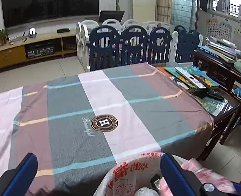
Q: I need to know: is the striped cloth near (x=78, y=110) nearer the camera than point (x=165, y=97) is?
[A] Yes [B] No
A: [A] Yes
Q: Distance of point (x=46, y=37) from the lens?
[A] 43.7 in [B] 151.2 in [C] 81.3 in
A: [C] 81.3 in
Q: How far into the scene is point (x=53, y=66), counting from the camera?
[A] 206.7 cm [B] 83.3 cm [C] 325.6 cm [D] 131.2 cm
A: [A] 206.7 cm
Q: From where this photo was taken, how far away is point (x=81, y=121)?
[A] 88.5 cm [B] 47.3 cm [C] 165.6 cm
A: [B] 47.3 cm
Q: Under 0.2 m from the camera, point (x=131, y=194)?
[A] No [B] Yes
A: [A] No
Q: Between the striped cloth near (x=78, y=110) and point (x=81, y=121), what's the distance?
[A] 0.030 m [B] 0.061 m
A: [B] 0.061 m
